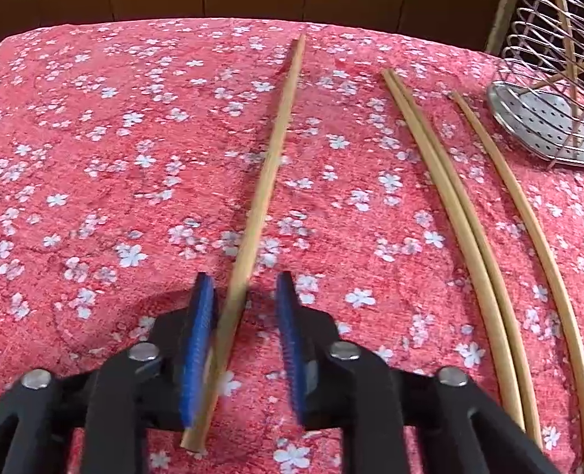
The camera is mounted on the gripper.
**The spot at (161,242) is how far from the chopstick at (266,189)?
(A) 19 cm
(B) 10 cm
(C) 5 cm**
C

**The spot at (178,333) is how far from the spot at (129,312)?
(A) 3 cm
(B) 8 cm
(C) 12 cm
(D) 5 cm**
D

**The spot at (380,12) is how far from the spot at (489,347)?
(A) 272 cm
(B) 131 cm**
B

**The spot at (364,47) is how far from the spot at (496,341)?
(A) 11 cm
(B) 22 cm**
B

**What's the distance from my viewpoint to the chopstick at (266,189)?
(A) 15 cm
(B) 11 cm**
A

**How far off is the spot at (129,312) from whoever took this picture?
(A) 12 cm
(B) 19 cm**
A

